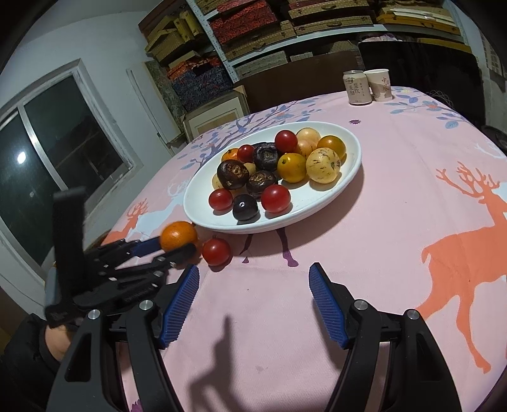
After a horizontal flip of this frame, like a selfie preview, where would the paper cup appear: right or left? left
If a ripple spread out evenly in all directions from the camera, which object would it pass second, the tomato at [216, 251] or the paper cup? the paper cup
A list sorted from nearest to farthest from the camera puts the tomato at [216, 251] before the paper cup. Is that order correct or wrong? correct
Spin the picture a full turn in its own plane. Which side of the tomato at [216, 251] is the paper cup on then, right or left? right
